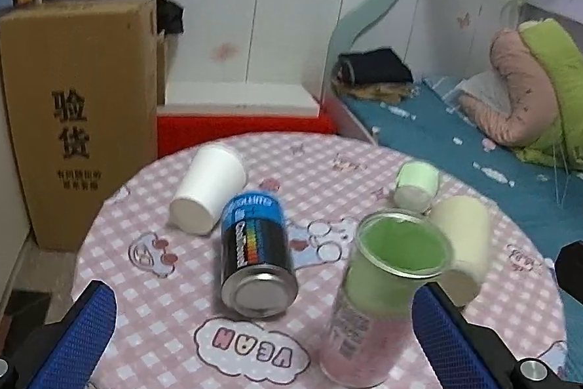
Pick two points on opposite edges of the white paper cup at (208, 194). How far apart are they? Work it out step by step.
True size ≈ 10.7 cm
Edge pixels: (192, 234), (227, 147)
Size in the image = sqrt((227 - 192)^2 + (234 - 147)^2) = 94 px
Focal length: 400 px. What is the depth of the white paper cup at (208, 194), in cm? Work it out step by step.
Depth = focal length * true size / size in the image = 400 * 10.7 / 94 = 45.5 cm
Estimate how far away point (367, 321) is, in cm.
24.8
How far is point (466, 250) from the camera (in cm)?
34.7
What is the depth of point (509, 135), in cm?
141.0
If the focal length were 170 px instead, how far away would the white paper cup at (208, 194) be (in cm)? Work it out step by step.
Depth = focal length * true size / size in the image = 170 * 10.7 / 94 = 19.4 cm
